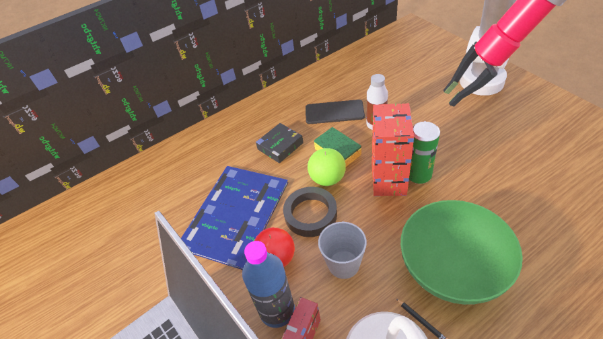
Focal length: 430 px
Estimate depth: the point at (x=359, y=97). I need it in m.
1.100
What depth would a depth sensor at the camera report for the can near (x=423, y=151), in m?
0.820
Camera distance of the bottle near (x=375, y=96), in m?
0.943
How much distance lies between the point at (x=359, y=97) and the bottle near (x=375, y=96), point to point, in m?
0.160
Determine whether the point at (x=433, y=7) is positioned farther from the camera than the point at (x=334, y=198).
Yes
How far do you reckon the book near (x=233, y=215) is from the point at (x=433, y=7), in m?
2.250
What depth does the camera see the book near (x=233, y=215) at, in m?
0.885
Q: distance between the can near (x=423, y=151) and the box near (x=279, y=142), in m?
0.328
